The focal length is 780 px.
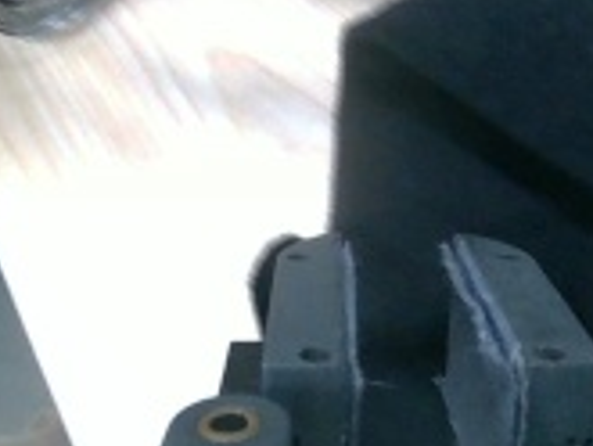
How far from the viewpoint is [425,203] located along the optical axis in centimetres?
12.3

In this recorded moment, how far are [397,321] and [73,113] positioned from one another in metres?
0.13

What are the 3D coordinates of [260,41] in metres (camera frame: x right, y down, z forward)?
(-0.008, -0.043, 0.186)

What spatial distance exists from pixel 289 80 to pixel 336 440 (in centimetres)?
11.7

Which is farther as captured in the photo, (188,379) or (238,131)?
(238,131)

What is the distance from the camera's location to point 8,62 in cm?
23.1

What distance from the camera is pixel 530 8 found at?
13.4 cm

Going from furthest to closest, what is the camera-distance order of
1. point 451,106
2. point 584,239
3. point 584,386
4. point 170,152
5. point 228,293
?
point 170,152, point 228,293, point 451,106, point 584,239, point 584,386

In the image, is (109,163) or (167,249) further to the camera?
(109,163)

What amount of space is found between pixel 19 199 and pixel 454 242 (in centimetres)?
13.1

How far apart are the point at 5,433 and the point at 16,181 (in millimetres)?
104

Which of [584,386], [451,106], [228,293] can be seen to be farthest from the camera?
[228,293]

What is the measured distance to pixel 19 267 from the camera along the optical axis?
0.19 meters

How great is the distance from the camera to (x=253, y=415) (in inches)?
2.71

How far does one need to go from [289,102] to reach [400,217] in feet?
0.19

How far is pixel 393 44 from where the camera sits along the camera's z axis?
0.15 m

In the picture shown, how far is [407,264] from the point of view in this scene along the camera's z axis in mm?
116

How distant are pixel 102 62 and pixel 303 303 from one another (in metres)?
0.15

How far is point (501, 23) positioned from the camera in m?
0.14

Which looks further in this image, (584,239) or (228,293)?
(228,293)

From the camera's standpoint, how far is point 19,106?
218 millimetres

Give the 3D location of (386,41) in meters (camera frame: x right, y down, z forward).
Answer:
(0.018, -0.035, 0.152)

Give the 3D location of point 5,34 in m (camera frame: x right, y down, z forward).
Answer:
(-0.085, -0.055, 0.235)
